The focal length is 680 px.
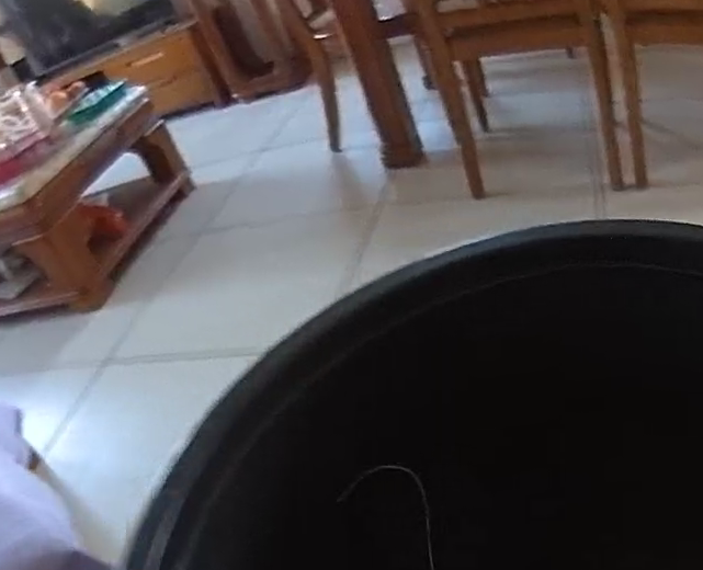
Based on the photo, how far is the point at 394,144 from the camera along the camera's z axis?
2037 millimetres

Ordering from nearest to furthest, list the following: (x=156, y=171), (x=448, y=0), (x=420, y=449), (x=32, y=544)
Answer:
1. (x=32, y=544)
2. (x=420, y=449)
3. (x=448, y=0)
4. (x=156, y=171)

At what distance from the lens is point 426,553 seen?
0.274m

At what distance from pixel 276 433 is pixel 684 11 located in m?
1.674

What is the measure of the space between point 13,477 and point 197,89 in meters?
3.214

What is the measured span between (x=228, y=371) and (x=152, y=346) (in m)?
0.298

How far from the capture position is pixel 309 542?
0.777 feet

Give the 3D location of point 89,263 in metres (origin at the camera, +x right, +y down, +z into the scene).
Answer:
(-0.760, -0.083, 1.900)

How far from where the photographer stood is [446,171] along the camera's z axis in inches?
76.36

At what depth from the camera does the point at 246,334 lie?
1.547 m

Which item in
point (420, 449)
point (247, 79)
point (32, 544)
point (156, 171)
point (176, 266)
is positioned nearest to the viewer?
point (32, 544)

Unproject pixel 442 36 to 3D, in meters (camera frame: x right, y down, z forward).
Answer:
(0.235, -0.620, 1.597)

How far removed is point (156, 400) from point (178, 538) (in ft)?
4.341

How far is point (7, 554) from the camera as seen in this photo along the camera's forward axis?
214mm

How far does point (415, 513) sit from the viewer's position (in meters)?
0.268

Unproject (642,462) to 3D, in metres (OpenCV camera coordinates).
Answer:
(0.122, 0.066, 0.257)

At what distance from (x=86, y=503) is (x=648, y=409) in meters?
1.250

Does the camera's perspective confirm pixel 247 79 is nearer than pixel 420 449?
No

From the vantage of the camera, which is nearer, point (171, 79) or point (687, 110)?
point (687, 110)

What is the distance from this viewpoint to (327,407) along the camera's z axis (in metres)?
0.244

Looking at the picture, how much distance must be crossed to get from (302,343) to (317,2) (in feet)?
7.089

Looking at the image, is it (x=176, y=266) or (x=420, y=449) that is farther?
(x=176, y=266)

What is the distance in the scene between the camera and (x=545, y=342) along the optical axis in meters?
0.256
